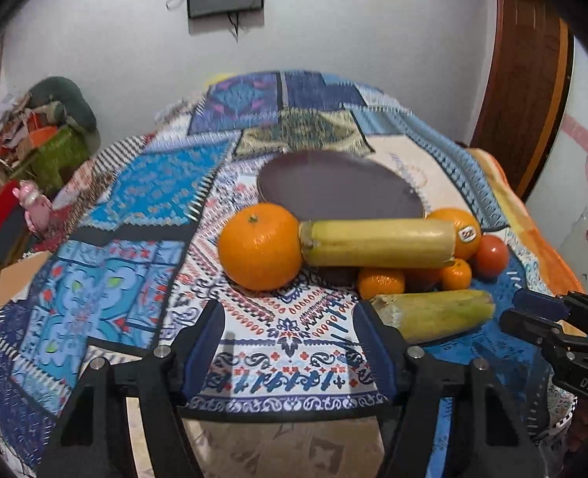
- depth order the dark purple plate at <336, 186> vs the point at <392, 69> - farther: the point at <392, 69>
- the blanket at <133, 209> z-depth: 25.0 centimetres
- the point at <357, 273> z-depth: 17.9 centimetres
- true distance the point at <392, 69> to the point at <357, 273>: 168.0 centimetres
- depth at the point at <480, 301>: 13.8 centimetres
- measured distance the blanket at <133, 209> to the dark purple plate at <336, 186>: 25.4 centimetres
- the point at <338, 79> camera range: 59.4 centimetres
